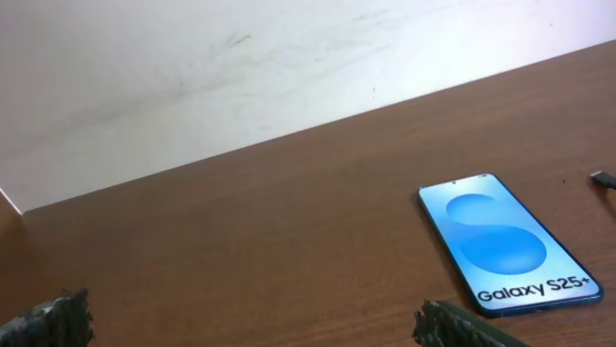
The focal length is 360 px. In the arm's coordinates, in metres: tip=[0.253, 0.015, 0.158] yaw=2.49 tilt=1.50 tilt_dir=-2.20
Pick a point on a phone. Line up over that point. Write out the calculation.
Phone: at (523, 275)
Spot straight below the gripper: below the picture
Offset right in the picture: about 0.146 m
Offset up in the picture: about 0.127 m
Picture right, in the arm's axes = (cos(yaw), sin(yaw)) = (cos(2.49), sin(2.49)) = (-0.795, 0.606)
Picture up, in the arm's axes = (-sin(yaw), cos(yaw)) = (-0.606, -0.795)
Move = offset right * picture right + offset up * picture up = 0.146 * (-0.795, 0.606) + 0.127 * (-0.606, -0.795) = (-0.193, -0.012) m
Goal = tip + move = (0.253, 0.015) + (-0.193, -0.012) = (0.060, 0.003) m
Distance to move = sqrt((-0.193)^2 + (-0.012)^2) = 0.193 m
Lined up before moving (within 0.02 m)? 0.193 >= 0.02, so no
